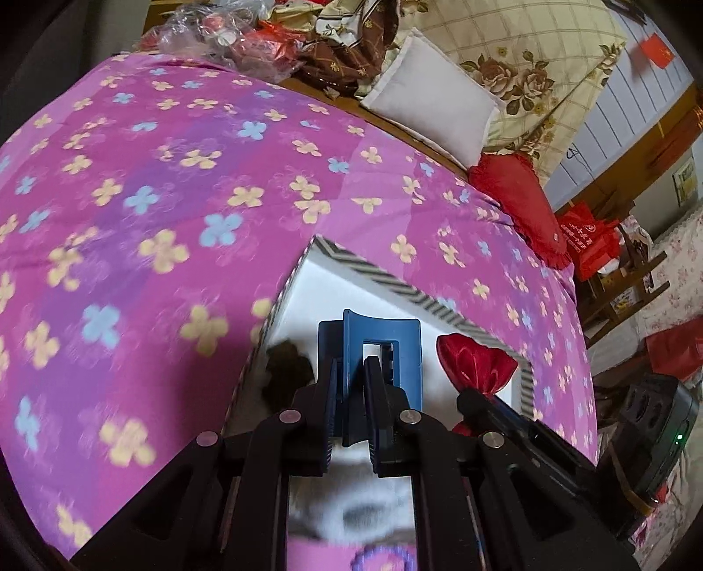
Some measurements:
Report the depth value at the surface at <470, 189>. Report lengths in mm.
517 mm
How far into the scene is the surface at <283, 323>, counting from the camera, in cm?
21.4 cm
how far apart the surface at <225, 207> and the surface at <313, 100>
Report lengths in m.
0.367 m
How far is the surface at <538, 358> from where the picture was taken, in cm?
38.7 cm
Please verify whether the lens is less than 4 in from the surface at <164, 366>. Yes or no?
no
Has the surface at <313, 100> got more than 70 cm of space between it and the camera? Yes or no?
no
